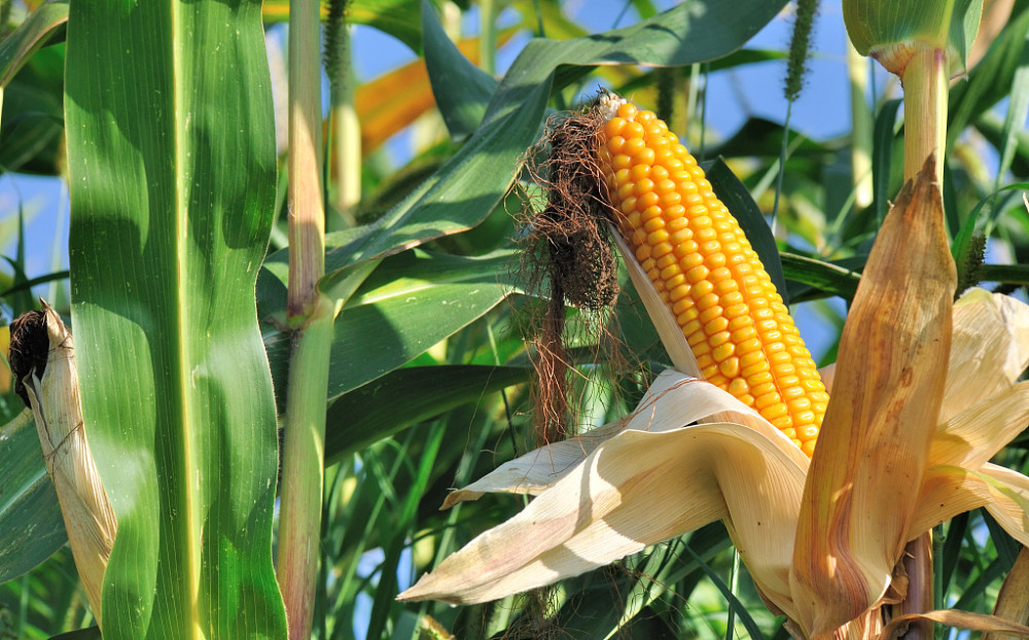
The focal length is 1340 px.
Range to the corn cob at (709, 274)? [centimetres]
Roughly 58.7cm
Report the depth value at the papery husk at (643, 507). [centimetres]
Roughly 55.6cm
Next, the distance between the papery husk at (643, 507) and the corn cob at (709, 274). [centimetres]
Roughly 10.8cm
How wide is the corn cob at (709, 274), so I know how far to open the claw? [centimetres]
Roughly 4.5cm
